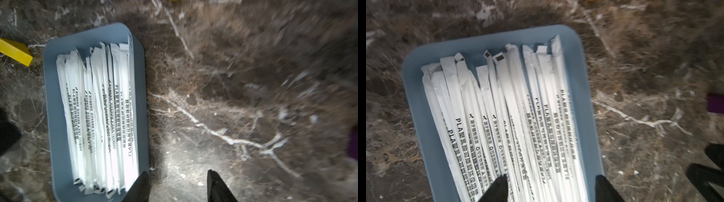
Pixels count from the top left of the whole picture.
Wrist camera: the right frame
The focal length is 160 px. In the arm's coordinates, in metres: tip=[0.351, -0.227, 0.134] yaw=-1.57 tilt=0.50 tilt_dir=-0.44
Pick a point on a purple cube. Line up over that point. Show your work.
Purple cube: pixel (723, 103)
Spot straight below the gripper: (528, 134)
Offset right in the image ≈ 0.319 m
Offset up in the image ≈ 0.034 m
Image right, in the arm's axes = (cos(yaw), sin(yaw)) = (cos(-1.57), sin(-1.57)) = (0.001, -1.000)
Image up, in the arm's axes = (-sin(yaw), cos(yaw)) = (1.000, 0.001)
Move = offset right × image right + offset up × image up = 0.319 × (0.001, -1.000) + 0.034 × (1.000, 0.001) = (0.034, -0.319) m
New position = tip + move = (0.351, -0.227) + (0.034, -0.319) = (0.385, -0.546) m
Length of the move = √(0.034² + (-0.319)²) = 0.321 m
Lined up already (within 0.02 m)? 0.321 ≥ 0.02, so no
